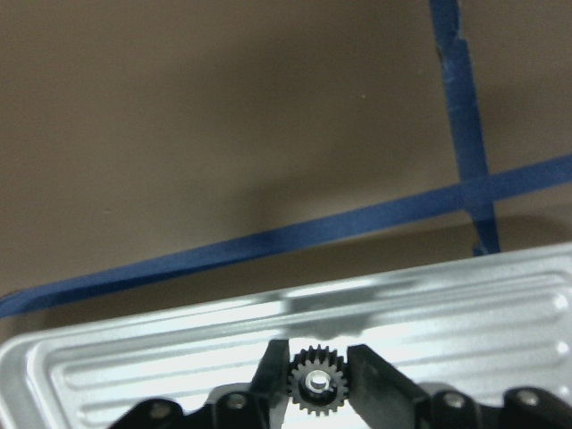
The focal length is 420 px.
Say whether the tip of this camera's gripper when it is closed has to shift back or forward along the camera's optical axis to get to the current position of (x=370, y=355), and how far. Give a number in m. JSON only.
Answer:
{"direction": "back", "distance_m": 0.027}

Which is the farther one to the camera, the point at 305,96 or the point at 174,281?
the point at 174,281

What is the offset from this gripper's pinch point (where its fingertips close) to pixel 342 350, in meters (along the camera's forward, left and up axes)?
(0.007, -0.010, 0.003)

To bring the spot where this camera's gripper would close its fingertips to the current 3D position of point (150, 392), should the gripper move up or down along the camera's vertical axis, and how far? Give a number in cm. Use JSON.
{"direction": "down", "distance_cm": 2.0}

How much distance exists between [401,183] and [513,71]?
0.171 feet

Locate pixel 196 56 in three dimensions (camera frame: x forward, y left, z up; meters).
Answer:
(0.147, 0.032, 0.056)

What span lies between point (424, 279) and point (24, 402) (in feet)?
0.592

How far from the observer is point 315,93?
0.147 meters

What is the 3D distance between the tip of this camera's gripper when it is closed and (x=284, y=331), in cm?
1.8

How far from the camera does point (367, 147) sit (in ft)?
0.491

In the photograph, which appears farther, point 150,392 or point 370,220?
point 150,392

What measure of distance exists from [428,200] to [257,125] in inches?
2.68

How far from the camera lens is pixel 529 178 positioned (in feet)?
0.483

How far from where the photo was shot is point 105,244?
0.552ft

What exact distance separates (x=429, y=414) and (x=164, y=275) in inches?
4.35

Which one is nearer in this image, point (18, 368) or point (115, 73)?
point (115, 73)

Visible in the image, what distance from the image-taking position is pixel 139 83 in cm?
15.1

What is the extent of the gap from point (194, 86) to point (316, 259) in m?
0.079

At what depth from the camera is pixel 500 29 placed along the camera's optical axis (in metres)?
0.137

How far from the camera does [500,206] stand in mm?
150

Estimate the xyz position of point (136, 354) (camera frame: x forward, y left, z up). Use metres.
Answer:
(0.176, 0.064, -0.059)

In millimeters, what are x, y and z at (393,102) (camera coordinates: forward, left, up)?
(145, -37, 39)

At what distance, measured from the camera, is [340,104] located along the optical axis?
147mm

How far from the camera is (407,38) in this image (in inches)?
5.50

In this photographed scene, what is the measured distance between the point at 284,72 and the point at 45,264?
4.94 inches
